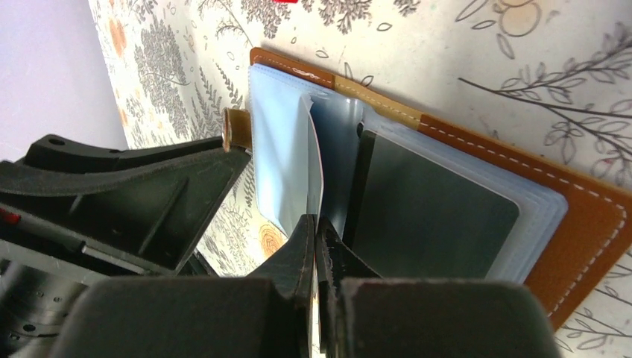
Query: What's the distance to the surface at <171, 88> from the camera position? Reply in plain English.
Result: About 287 mm from the camera.
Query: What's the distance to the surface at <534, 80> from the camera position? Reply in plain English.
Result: About 79 mm from the camera.
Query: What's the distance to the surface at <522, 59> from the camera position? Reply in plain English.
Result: About 80 mm from the camera.
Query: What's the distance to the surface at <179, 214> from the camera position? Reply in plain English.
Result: About 182 mm from the camera.
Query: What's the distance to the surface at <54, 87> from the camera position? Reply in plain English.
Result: About 496 mm from the camera.
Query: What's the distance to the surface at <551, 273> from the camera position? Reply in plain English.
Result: About 85 mm from the camera.
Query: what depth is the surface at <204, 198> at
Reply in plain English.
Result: Depth: 184 mm.
